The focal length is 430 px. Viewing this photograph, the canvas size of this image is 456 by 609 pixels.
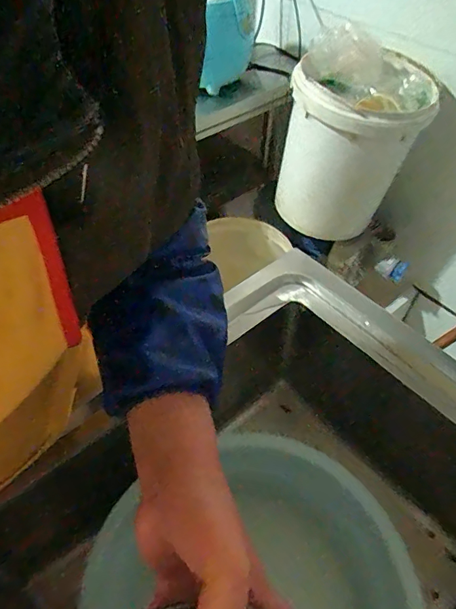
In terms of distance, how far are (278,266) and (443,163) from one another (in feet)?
1.572

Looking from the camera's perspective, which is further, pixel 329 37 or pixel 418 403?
pixel 329 37

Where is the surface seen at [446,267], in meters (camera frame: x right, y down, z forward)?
(0.614, -0.104, 1.212)

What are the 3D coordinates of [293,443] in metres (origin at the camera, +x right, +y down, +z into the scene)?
(0.089, 0.189, 0.585)

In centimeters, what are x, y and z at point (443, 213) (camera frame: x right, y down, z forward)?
(58.1, -24.4, 116.1)

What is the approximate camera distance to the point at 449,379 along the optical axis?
53.2 centimetres

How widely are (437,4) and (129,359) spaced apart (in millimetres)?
1109

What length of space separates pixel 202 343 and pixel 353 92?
0.768 m

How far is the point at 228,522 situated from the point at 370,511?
0.348m

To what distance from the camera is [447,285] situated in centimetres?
120.0

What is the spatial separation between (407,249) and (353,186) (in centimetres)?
47.4

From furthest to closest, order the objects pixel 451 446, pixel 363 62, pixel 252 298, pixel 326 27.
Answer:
pixel 326 27 → pixel 363 62 → pixel 252 298 → pixel 451 446

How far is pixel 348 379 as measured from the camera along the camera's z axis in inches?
23.17

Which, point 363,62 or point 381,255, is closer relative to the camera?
point 363,62

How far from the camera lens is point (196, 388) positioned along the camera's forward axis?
0.312 m

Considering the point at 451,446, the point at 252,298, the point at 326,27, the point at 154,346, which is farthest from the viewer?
the point at 326,27

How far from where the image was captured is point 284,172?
3.383ft

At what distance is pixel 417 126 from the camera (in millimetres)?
862

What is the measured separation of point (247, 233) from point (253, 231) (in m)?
0.018

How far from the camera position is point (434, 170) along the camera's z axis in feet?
3.668

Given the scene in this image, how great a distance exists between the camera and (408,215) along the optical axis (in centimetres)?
128.2

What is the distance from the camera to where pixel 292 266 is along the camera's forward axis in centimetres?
110.4
